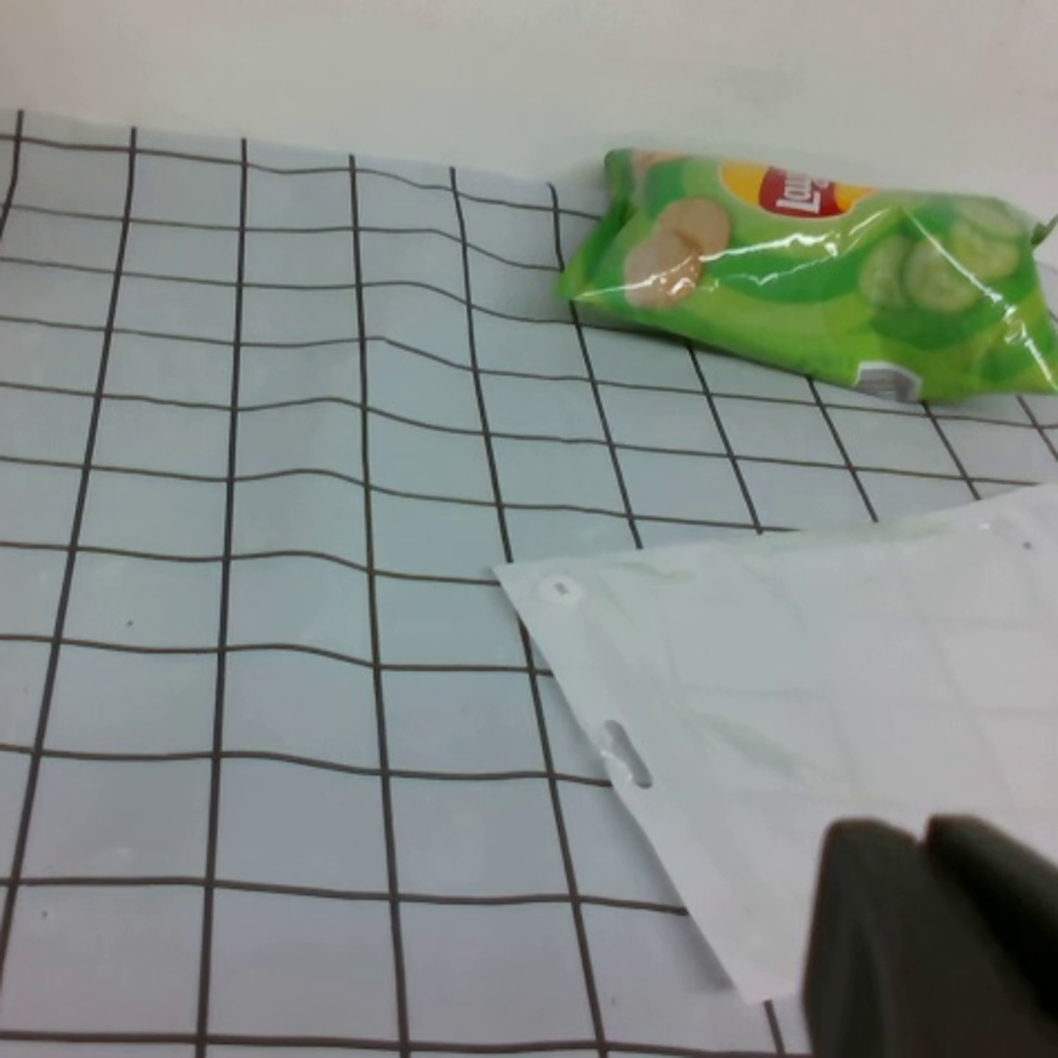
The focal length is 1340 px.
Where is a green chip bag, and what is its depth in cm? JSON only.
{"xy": [827, 270], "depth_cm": 61.7}
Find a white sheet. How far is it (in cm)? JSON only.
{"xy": [850, 703], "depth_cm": 46.8}
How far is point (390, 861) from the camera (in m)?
0.383
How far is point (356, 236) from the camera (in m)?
0.640
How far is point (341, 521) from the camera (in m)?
0.489
